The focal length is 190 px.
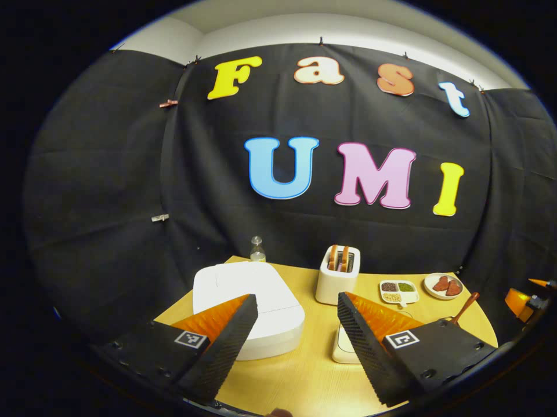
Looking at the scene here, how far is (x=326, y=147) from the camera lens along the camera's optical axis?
0.72 m

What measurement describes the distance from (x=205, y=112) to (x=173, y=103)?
0.25m

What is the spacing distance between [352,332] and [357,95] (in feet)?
2.96

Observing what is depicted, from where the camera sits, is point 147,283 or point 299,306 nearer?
point 299,306

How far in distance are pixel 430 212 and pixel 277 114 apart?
86.1cm

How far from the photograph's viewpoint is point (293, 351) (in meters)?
0.34

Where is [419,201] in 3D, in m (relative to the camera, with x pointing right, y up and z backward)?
(0.614, 0.040, -0.639)

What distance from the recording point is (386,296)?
52.3 cm

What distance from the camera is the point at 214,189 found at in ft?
2.79

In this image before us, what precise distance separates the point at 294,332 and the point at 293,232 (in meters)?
0.57

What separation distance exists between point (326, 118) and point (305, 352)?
943 millimetres

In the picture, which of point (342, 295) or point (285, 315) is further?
point (285, 315)

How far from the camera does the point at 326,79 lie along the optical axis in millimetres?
633

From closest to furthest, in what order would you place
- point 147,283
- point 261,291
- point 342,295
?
point 342,295 < point 261,291 < point 147,283

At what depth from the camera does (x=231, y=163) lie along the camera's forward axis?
2.756 ft

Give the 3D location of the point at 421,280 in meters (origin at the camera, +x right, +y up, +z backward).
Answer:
(0.629, -0.364, -0.583)

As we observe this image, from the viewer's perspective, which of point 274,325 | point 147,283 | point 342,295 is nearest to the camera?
point 342,295

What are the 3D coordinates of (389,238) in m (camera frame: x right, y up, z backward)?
(0.488, -0.150, -0.708)

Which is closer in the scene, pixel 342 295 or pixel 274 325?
pixel 342 295

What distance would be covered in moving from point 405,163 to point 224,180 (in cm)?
82.0

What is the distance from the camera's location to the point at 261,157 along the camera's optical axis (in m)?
0.80

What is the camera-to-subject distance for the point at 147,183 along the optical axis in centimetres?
78.4

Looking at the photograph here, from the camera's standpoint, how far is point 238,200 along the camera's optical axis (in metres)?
0.86
